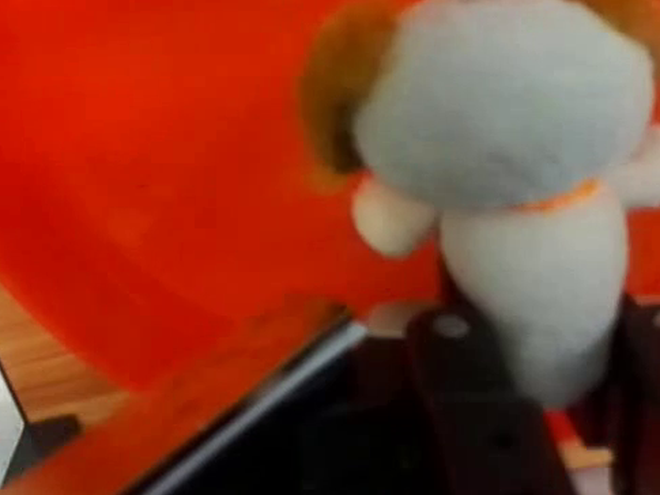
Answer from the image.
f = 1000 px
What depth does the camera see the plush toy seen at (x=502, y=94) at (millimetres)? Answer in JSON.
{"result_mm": 125}

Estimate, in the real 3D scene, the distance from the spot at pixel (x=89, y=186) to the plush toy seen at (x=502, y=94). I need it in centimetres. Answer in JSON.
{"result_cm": 11.8}

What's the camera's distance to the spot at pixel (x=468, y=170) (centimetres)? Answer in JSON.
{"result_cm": 12.9}

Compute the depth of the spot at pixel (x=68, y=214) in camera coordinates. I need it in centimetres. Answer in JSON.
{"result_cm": 21.6}

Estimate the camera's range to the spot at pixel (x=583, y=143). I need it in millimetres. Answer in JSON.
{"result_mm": 127}

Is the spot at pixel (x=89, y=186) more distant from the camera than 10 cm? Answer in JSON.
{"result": true}

